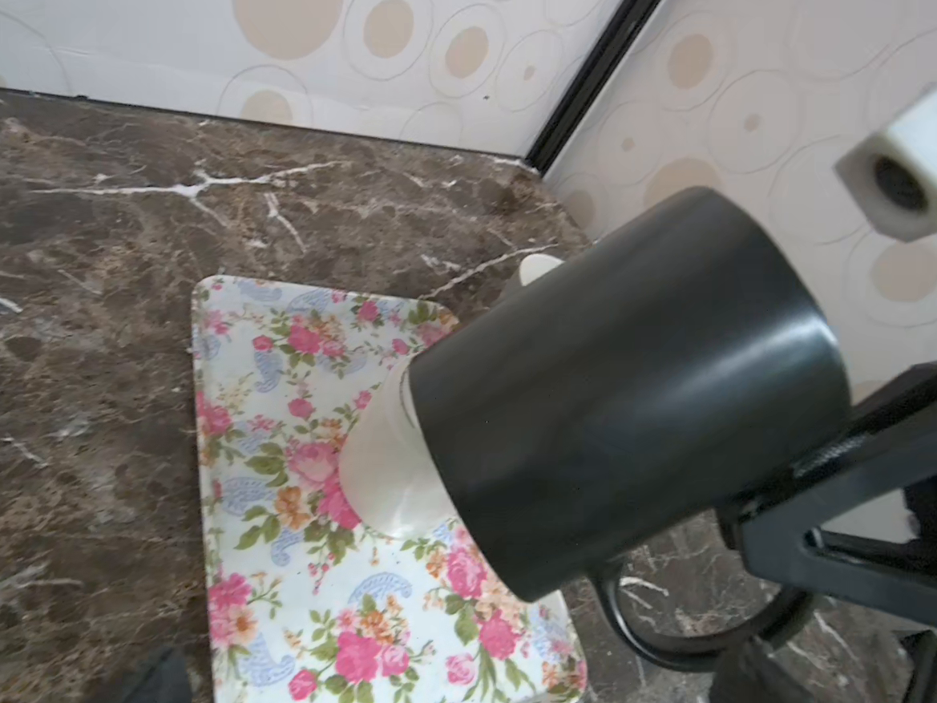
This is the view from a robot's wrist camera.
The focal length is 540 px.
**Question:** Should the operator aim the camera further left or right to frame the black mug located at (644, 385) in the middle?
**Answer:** right

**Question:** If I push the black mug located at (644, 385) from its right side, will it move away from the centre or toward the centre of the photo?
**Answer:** toward the centre

